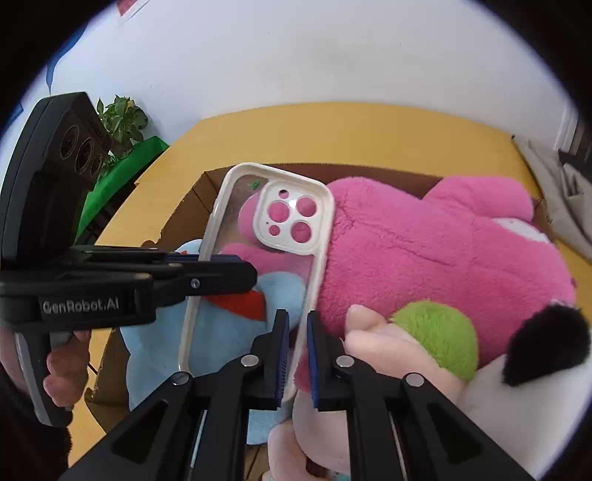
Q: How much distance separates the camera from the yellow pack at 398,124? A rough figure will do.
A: No yellow pack visible.
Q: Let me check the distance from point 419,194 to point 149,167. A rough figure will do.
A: ~30in.
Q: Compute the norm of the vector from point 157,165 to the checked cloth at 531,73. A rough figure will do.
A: Not found.
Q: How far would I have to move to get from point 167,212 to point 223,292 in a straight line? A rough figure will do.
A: ~14in.
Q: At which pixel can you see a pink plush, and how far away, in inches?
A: 425,252, 4in
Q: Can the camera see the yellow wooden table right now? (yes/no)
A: Yes.
